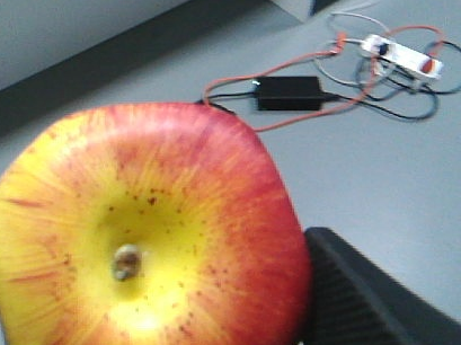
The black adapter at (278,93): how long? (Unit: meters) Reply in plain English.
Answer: I'd say 0.20 m.
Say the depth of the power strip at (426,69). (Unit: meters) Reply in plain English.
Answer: It's about 1.57 m away.
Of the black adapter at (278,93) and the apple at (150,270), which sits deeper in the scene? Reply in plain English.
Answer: The more distant is the black adapter.
